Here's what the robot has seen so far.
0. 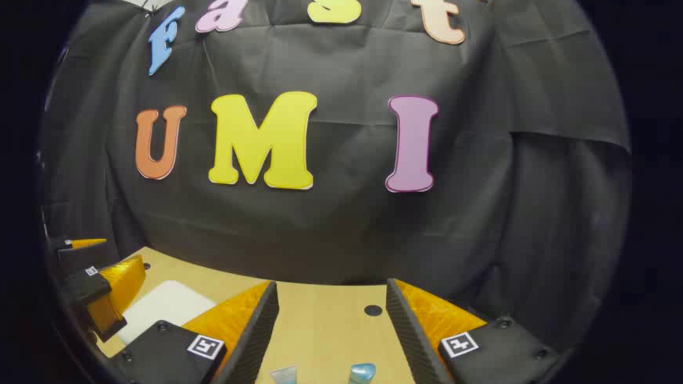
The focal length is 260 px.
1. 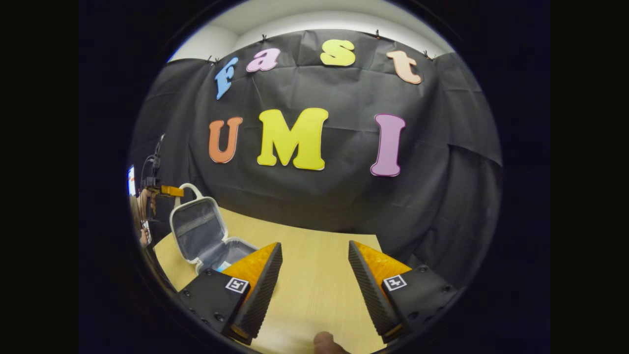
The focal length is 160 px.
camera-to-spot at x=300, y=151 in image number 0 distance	73 cm
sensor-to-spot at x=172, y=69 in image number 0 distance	69 cm
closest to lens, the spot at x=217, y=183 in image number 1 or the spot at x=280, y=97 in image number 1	The spot at x=280, y=97 in image number 1
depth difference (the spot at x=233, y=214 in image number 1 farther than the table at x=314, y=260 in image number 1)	29 cm
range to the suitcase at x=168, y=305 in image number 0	54 cm
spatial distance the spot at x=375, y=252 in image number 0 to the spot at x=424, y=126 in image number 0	47 cm
